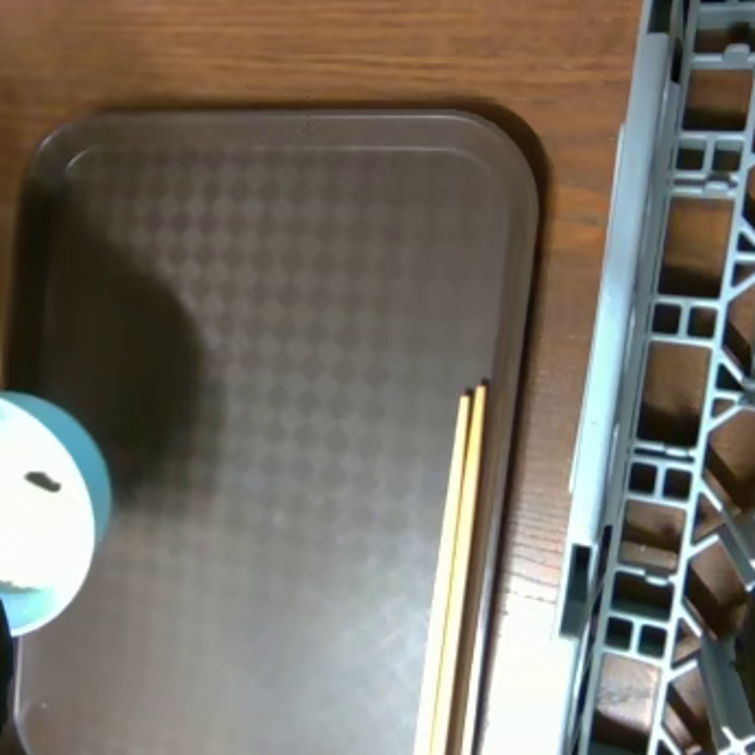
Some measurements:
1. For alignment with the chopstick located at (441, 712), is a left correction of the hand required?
nope
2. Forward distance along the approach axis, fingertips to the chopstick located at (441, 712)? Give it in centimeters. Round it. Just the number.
17
